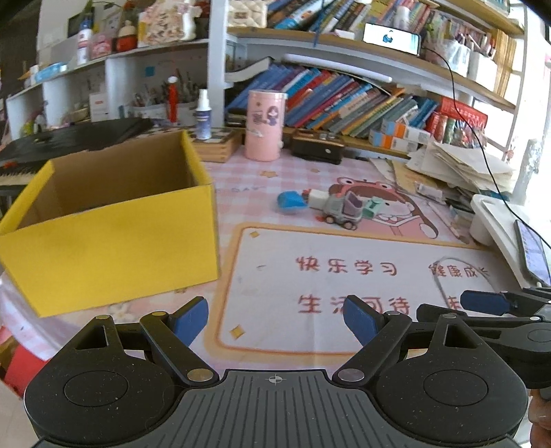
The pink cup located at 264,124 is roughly 84 mm across.
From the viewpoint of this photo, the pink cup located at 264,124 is 518 mm away.
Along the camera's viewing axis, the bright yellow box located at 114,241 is 194 mm out.
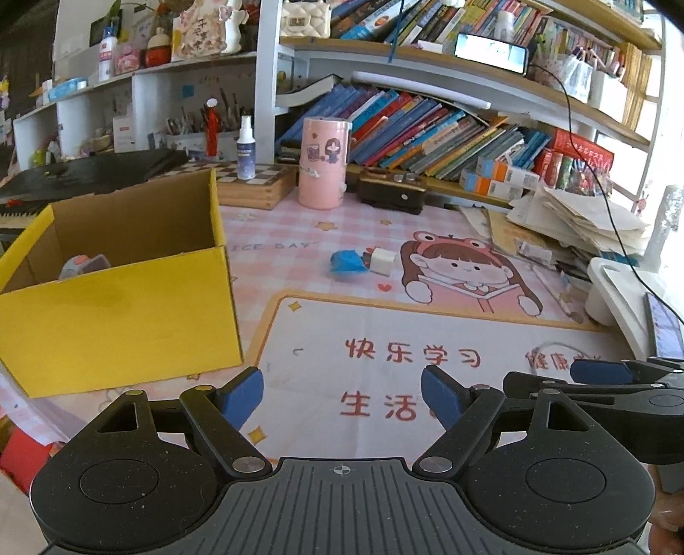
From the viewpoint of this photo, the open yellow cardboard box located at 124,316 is 188 mm away.
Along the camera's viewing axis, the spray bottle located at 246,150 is 495 mm out.
